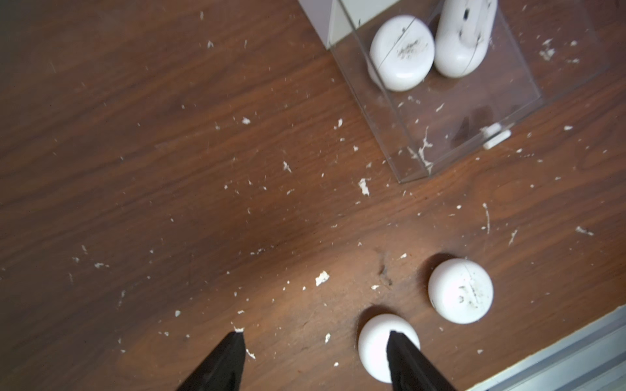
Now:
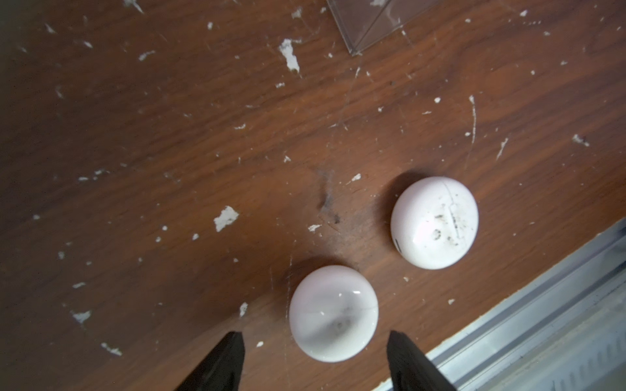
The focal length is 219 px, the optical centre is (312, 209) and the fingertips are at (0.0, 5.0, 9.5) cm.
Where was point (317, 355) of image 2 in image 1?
[377, 377]
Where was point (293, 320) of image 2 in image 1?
[361, 349]
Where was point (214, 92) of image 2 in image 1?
[321, 207]
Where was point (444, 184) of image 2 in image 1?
[464, 265]
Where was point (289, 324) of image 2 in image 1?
[358, 352]
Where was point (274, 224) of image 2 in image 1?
[351, 283]
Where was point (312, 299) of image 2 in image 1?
[374, 336]
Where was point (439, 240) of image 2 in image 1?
[463, 303]
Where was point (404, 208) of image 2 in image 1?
[437, 279]
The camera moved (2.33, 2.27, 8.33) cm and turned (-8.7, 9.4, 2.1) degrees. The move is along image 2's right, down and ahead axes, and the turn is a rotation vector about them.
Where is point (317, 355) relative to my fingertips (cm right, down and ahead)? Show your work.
Same point in image 1: (377, 377)
Lens distortion: small, but non-square pixels can throw off triangulation
Depth by eye ≈ 11.4 cm
Right of the camera ≈ 0.2 cm
Down from the camera ≈ 7.1 cm
From the fingertips = (right, down, depth) - fingertips = (0.2, 7.1, 11.4) - (0.0, 5.0, 9.5) = (0.2, 2.1, 1.9) cm
Would closing now pinch that exact spot? no
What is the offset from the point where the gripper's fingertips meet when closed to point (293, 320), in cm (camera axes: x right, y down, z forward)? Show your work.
Same point in image 1: (361, 349)
Lens distortion: small
With the camera's turn undone = (361, 349) rotated by (8.7, -9.4, -2.1) degrees = (326, 302)
Disparity in x = 326 - 293 = 33 px
Pixels from centre = 326 - 312 = 14 px
Depth = (focal length × move right - pixels from centre × move ahead) / disparity = (219 × 2.33 - 14 × 8.33) / 33 = (510.27 - 116.62) / 33 = 393.65 / 33 = 11.9 cm
Right of the camera ≈ -1.0 cm
Down from the camera ≈ 5.6 cm
From the fingertips = (right, down, depth) - fingertips = (-1.0, 5.6, 11.9) - (0.0, 5.0, 9.5) = (-1.0, 0.6, 2.4) cm
Would closing now pinch that exact spot? no
